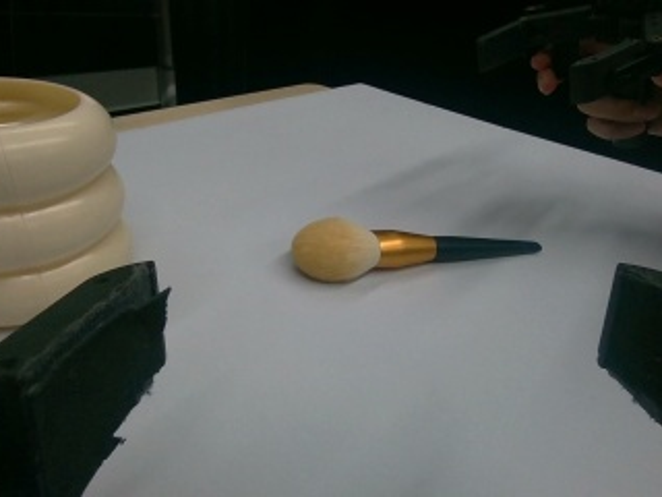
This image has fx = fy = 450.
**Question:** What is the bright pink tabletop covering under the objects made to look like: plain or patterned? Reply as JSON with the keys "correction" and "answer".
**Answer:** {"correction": "The covering is not bright pink; it is white.", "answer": "plain"}

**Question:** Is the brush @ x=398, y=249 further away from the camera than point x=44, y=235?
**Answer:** yes

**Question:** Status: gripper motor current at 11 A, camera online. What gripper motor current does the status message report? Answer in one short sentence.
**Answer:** The gripper motor current is 11 A.

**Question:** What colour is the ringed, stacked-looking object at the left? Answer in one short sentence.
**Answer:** It is cream-coloured.

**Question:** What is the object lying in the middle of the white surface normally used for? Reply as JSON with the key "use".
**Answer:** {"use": "applying makeup such as powder to the face"}

